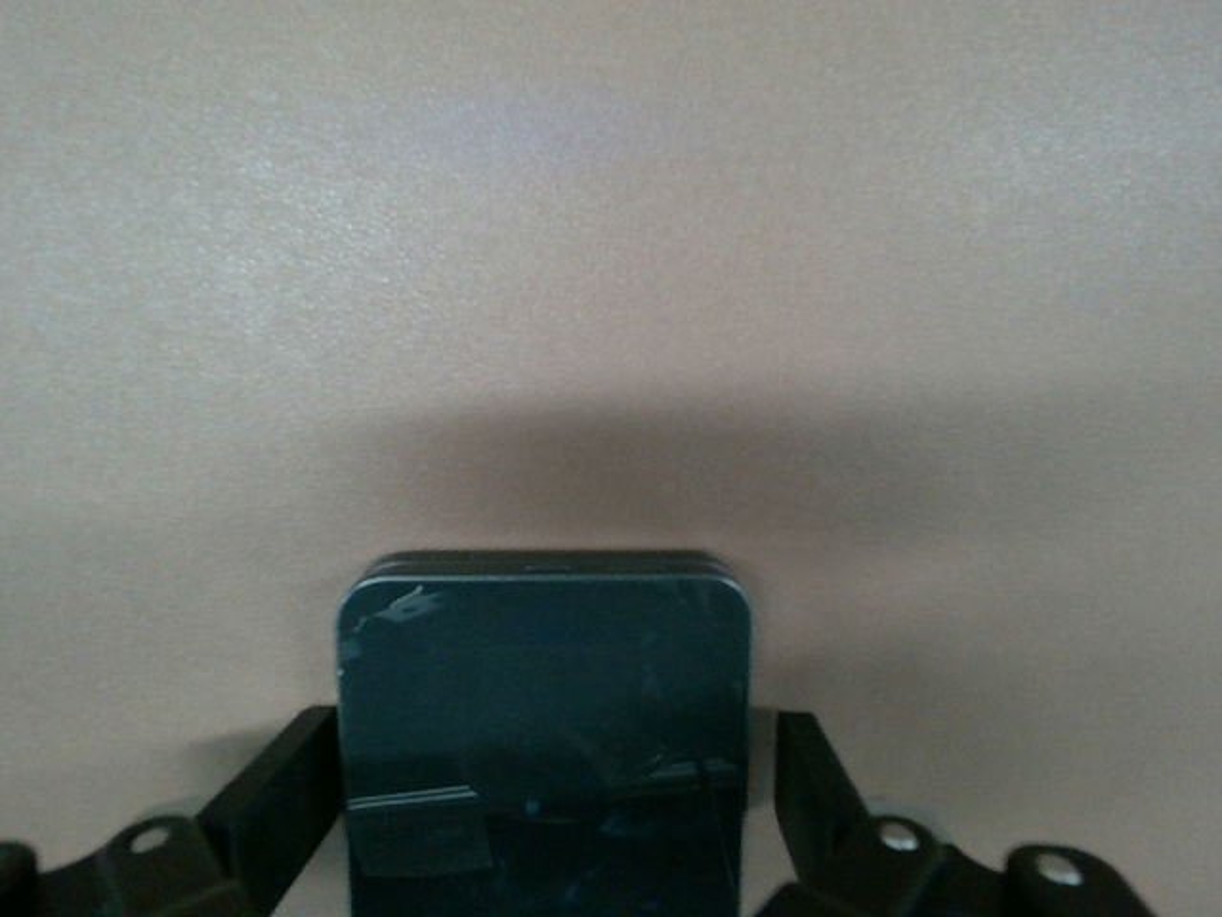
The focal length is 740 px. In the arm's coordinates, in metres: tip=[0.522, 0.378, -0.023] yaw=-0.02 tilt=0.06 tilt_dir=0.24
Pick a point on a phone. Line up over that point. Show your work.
Phone: at (545, 746)
Where the gripper would land: (567, 730)
Offset right in the image ≈ -0.003 m
Offset up in the image ≈ 0.012 m, ignoring height (the point only appears below the landing spot because of the viewpoint)
Image right, in the arm's axes = (cos(yaw), sin(yaw)) = (cos(-0.02), sin(-0.02)) = (1.000, -0.020)
Image up, in the arm's axes = (-sin(yaw), cos(yaw)) = (0.020, 1.000)
Move = offset right × image right + offset up × image up = -0.003 × (1.000, -0.020) + 0.012 × (0.020, 1.000) = (-0.003, 0.012) m
Target = tip + move = (0.522, 0.378) + (-0.003, 0.012) = (0.519, 0.390) m
Length of the move = √((-0.003)² + 0.012²) = 0.012 m
Lined up before moving (within 0.02 m)? 0.012 < 0.02, so yes
